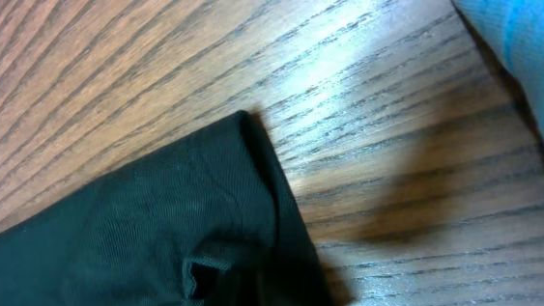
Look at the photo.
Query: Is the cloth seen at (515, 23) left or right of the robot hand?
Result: Right
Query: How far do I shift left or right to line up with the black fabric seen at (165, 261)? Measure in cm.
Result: 3.3 cm left
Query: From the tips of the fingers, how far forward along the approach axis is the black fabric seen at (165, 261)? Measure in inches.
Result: 1.1 in
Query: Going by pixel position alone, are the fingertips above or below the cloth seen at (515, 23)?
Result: Below
